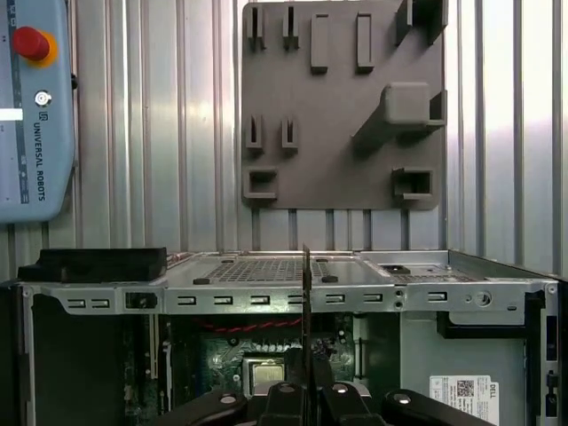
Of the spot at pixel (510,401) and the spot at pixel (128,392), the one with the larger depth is the spot at pixel (128,392).
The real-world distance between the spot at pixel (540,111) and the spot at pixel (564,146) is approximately 0.045 metres.
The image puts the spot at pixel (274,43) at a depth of 0.367 metres.
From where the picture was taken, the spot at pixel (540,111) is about 0.363 metres away.
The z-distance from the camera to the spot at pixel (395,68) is 0.363 metres.
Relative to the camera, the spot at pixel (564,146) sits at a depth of 0.362 metres.
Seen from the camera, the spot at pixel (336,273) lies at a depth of 0.245 metres.
